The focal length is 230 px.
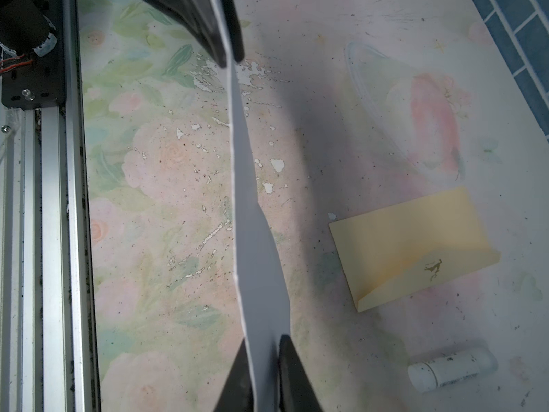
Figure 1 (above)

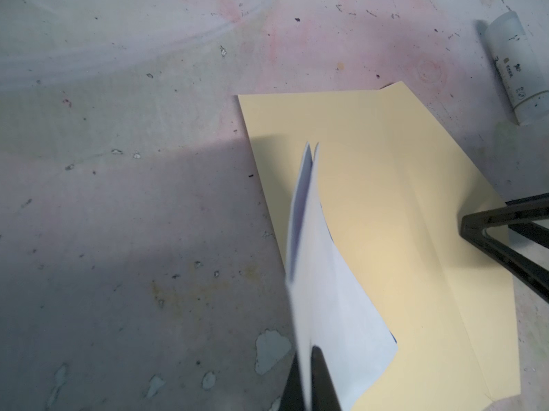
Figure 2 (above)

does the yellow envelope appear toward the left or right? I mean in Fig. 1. right
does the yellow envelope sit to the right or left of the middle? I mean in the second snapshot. right
